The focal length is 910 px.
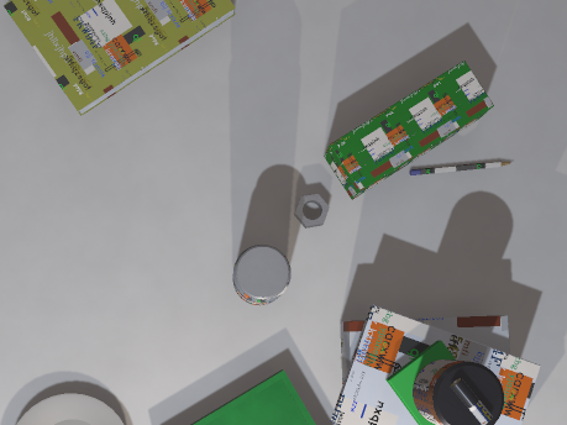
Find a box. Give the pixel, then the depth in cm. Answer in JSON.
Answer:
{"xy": [408, 130], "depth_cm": 111.2}

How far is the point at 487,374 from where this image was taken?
90.9cm

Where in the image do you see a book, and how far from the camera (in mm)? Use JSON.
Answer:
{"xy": [392, 418], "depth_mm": 1027}

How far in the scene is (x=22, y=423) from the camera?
1.09m

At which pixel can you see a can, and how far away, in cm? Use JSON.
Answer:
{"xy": [447, 403], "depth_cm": 90.3}

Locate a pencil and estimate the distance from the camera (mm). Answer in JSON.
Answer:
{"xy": [458, 168], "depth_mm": 1178}

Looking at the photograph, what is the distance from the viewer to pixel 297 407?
112.9 centimetres

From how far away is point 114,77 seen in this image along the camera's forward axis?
1.15 metres

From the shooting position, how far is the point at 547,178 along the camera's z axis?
1191 millimetres

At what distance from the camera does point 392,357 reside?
1036mm

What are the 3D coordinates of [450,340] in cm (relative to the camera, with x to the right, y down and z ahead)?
(19.3, 14.8, 104.3)

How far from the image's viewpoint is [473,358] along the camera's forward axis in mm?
1042

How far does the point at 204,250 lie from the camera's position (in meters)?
1.15

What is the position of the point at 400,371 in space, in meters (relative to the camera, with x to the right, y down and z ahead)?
(0.132, 0.179, 1.015)
